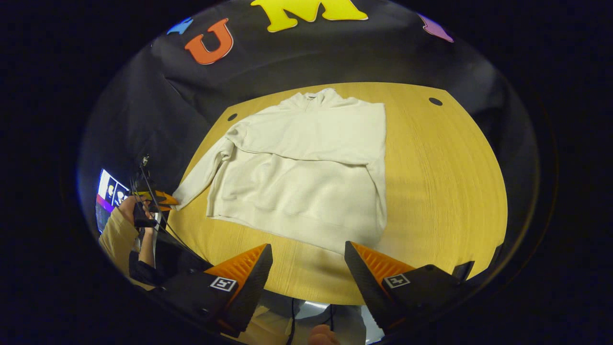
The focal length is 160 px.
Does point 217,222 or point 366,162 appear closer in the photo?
point 366,162

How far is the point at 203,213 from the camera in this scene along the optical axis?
371 mm

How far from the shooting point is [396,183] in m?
0.262

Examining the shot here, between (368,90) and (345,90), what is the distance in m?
0.090

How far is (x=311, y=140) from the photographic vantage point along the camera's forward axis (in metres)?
0.367

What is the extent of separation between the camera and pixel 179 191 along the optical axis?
1.519 ft

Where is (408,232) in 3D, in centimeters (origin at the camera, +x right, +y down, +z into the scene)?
(17.6, 11.1, 21.0)

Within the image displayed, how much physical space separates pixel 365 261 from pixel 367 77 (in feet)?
2.218

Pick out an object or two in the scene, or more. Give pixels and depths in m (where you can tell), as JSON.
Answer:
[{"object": "wooden table", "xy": [446, 182]}, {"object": "cream hooded sweatshirt", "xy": [306, 178], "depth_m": 0.305}]

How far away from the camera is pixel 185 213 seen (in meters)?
0.399

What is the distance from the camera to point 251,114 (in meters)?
0.568

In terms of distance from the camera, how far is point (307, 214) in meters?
0.275

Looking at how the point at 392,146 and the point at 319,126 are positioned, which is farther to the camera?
the point at 319,126

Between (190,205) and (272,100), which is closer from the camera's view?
(190,205)

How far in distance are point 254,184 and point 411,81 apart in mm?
735

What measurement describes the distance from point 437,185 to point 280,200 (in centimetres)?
32.7

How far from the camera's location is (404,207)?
23.5cm

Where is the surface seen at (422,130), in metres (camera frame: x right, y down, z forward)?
(0.303, -0.137, 0.302)
